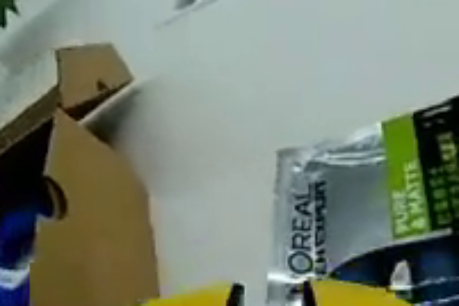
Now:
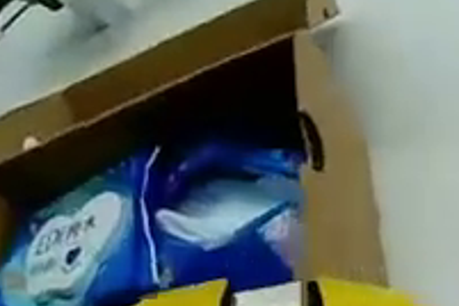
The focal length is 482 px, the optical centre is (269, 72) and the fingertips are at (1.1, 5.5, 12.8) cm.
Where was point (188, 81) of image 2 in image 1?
out of view
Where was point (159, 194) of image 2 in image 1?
out of view
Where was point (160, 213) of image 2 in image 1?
out of view
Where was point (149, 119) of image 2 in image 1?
out of view
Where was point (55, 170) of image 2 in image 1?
out of view
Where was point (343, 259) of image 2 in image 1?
[85, 291]
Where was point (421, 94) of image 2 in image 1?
[197, 139]
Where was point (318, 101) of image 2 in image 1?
[65, 165]
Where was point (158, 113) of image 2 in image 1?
out of view
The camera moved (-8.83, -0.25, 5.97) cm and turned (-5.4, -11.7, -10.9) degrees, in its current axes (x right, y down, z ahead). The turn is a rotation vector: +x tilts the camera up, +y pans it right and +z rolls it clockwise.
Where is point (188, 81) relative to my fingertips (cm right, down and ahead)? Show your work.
Same point in image 1: out of view, so can't triangulate
Depth ≈ 26.7 cm
Right of the camera = (x - centre x) * depth / focal length = (188 - 269) * 26.7 / 482 = -4.5 cm
Down from the camera = (y - centre y) * depth / focal length = (81 - 72) * 26.7 / 482 = 0.5 cm
Offset = (right, down, depth) - fingertips = (-4.5, 0.5, 26.7) - (1.1, 5.5, 12.8) = (-5.6, -5.0, 13.9) cm
Between the fingers? no
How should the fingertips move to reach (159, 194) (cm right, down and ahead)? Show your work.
Same point in image 1: out of view, so can't triangulate
Depth ≈ 25.9 cm
Right of the camera ≈ -6.2 cm
Down from the camera ≈ 6.9 cm
Offset = (right, down, depth) - fingertips = (-6.2, 6.9, 25.9) - (1.1, 5.5, 12.8) = (-7.3, 1.4, 13.1) cm
Between the fingers? no
